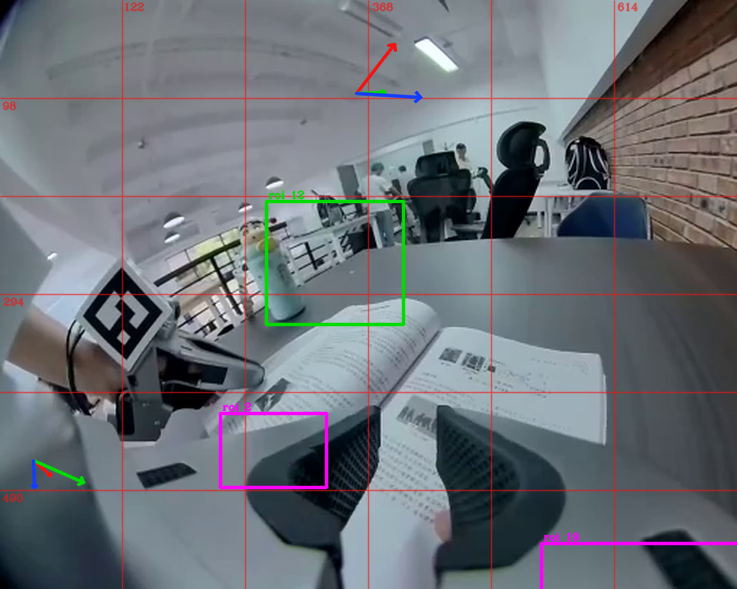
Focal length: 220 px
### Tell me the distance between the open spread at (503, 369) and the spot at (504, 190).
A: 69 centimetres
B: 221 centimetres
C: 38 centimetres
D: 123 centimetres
A

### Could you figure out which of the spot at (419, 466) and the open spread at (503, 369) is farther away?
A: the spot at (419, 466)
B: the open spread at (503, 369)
B

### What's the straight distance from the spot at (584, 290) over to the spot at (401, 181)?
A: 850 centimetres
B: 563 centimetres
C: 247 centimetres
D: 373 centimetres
B

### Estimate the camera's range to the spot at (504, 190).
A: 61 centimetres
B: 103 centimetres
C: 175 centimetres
A

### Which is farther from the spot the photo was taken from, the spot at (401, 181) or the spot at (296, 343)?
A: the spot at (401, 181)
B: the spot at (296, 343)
A

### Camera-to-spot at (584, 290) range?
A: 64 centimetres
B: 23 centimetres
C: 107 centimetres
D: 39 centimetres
B

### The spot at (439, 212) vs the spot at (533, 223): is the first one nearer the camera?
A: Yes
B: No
A

